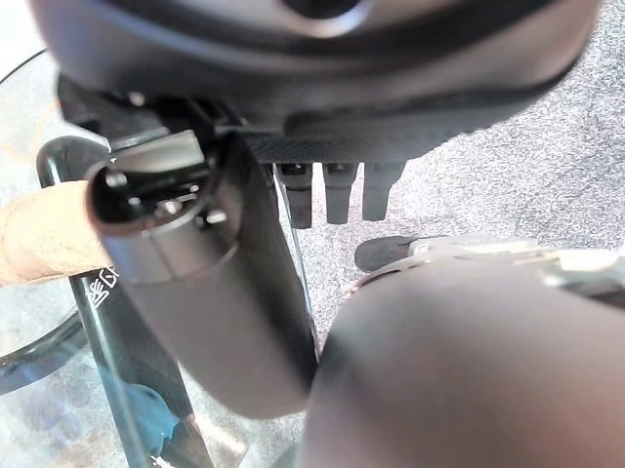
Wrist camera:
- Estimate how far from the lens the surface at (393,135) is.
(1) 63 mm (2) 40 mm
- (1) 63 mm
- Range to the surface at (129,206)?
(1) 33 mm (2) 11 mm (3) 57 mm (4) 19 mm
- (3) 57 mm
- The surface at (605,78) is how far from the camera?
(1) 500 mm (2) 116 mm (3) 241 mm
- (1) 500 mm
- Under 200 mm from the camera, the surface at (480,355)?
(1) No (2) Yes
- (2) Yes
